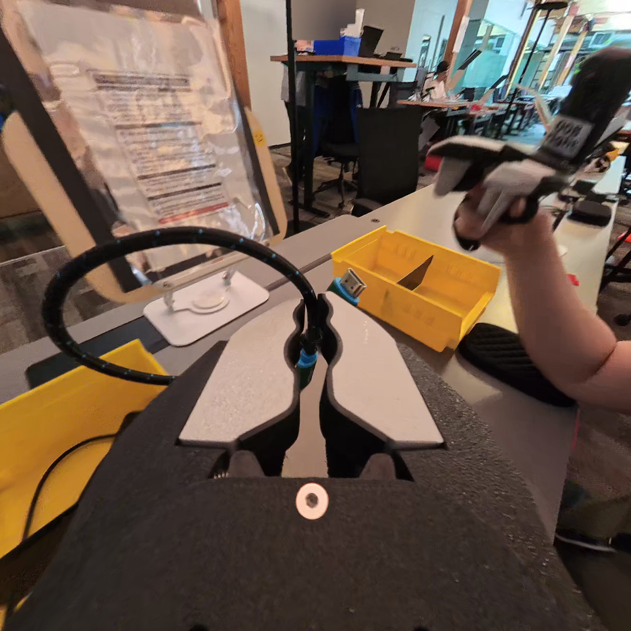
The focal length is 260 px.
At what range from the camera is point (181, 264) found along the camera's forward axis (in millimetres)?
410

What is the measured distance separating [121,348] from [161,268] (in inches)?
4.90

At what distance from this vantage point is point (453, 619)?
3.7cm

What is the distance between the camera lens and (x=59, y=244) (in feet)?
7.193

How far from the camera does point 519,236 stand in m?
0.316

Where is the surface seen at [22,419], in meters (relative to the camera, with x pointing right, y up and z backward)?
(-0.328, -0.117, -0.297)

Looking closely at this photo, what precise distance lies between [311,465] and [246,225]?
0.398 m

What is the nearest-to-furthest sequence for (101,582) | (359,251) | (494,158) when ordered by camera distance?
(101,582)
(494,158)
(359,251)

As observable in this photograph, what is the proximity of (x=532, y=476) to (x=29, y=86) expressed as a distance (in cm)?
73.7

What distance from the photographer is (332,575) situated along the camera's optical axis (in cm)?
4.1

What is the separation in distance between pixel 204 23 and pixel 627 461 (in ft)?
6.011

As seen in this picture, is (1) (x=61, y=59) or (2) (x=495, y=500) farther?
(1) (x=61, y=59)

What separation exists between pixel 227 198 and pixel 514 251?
0.430 meters

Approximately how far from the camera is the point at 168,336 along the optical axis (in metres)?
0.497

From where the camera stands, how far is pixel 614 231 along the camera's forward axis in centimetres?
252.1

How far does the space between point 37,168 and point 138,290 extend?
16.3 centimetres

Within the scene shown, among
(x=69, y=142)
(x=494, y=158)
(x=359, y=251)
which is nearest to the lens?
(x=494, y=158)

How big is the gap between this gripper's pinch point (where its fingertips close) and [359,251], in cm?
52.2

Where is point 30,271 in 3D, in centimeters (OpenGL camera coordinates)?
(-203.3, 31.2, -188.6)

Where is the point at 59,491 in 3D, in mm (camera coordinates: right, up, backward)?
(-300, -207, -310)

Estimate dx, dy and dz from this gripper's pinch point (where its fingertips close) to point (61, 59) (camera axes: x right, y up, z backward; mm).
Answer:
(-273, 268, -142)

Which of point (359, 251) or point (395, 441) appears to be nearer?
point (395, 441)

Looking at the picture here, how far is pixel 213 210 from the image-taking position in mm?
433

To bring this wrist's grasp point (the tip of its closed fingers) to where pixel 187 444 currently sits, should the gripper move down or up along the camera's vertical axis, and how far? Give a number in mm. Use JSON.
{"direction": "down", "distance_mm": 39}

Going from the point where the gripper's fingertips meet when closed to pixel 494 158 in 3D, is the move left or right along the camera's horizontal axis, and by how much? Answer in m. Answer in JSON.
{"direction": "right", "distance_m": 0.189}

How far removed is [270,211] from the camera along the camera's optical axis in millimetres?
509
